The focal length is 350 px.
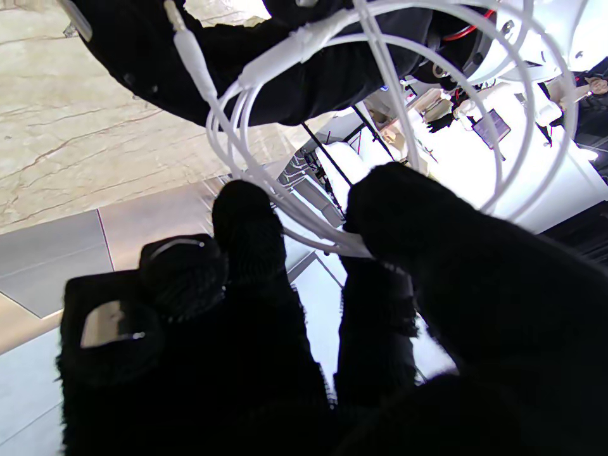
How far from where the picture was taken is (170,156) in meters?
0.522

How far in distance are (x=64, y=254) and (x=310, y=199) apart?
83.4 cm

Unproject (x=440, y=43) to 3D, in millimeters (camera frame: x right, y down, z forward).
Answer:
(75, -102, 197)

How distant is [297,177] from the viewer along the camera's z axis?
4.048 feet

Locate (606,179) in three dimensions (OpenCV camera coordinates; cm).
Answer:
(346.8, -55.8, 421.7)

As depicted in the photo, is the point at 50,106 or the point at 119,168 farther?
the point at 119,168

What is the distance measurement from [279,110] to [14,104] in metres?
0.255

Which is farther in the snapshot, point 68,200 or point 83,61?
point 68,200

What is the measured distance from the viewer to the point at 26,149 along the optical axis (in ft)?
1.013

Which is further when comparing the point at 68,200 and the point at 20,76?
the point at 68,200

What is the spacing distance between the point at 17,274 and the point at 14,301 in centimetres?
3.8

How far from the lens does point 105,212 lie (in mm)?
556

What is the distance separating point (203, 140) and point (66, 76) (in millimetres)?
284

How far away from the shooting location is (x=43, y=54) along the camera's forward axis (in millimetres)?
240

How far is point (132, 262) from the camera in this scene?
566mm

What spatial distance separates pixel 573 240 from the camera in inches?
160.64

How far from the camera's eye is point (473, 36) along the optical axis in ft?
0.628

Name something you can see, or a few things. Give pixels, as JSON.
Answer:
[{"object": "cable", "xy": [398, 101]}, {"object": "jack plug", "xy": [188, 50]}]
